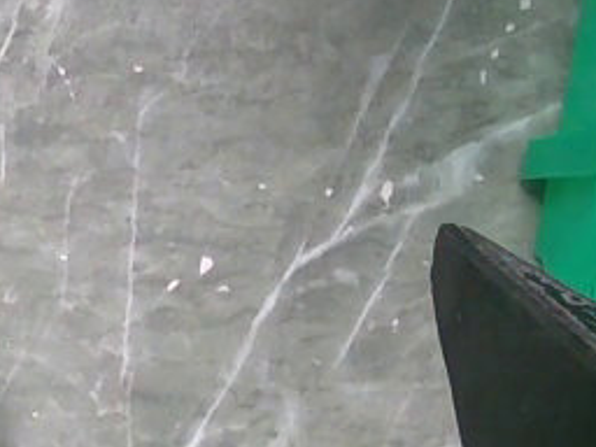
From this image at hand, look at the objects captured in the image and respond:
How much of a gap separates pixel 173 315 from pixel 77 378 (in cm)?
3.9

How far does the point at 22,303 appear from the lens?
311 millimetres

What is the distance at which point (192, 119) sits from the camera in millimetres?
314

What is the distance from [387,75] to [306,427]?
12.4cm

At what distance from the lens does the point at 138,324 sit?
314 mm

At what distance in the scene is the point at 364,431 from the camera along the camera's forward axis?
321 mm

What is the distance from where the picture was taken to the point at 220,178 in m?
0.315

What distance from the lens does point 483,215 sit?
32.2 cm

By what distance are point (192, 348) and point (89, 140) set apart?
3.13 inches

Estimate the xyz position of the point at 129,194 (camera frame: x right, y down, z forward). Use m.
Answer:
(-0.059, -0.010, 0.313)

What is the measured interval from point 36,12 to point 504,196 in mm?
175

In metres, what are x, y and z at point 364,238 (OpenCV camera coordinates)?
(0.022, 0.005, 0.319)

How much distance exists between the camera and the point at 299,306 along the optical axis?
318 millimetres

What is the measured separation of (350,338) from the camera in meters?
0.320

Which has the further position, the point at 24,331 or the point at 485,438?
the point at 24,331

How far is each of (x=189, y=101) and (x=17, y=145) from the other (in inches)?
2.44

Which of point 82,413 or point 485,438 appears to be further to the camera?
point 82,413

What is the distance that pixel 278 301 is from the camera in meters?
0.318

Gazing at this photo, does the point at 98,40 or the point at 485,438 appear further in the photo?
the point at 98,40

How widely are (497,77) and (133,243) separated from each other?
13.8cm

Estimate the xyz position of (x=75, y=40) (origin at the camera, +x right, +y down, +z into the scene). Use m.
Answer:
(-0.078, -0.064, 0.310)
